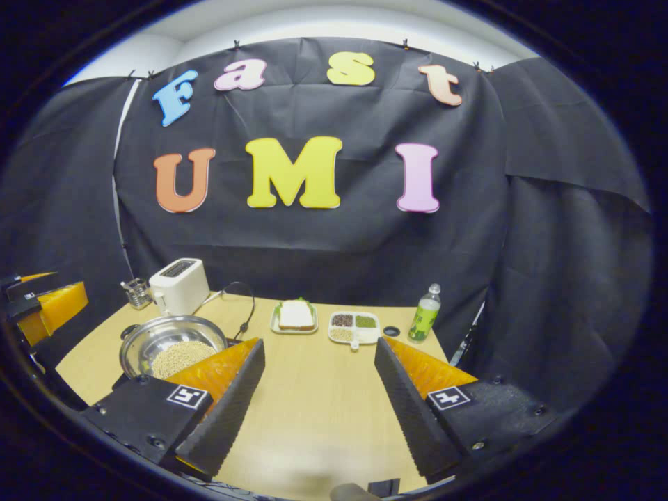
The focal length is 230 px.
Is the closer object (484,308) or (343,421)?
(343,421)

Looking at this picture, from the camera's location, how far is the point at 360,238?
857 mm

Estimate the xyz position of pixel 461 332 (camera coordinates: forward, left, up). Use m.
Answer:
(0.978, -0.688, -0.487)

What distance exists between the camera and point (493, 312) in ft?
2.62

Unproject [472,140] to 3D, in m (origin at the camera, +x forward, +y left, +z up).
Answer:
(0.713, -0.600, 0.535)

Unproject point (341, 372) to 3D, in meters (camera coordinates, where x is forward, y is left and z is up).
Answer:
(0.484, -0.023, -0.345)

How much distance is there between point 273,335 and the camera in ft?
1.99

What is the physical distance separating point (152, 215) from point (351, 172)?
2.771 feet

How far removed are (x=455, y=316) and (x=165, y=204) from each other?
1440 mm

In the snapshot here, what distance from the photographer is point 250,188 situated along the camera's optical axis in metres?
0.80

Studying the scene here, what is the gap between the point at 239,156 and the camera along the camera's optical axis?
76.8 cm

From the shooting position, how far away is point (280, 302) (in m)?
0.72

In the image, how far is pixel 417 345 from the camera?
581 millimetres

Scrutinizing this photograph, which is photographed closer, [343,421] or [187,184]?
[343,421]

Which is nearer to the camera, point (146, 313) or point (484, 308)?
point (146, 313)

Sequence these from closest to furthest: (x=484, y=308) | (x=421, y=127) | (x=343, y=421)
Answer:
1. (x=343, y=421)
2. (x=421, y=127)
3. (x=484, y=308)

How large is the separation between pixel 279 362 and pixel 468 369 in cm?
102.9

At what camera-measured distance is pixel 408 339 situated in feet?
1.99

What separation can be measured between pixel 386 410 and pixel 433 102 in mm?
1193

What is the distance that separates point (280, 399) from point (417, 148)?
100.3 cm

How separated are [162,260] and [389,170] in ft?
3.37

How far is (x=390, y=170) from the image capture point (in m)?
0.78

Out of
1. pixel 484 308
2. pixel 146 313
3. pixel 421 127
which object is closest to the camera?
pixel 146 313
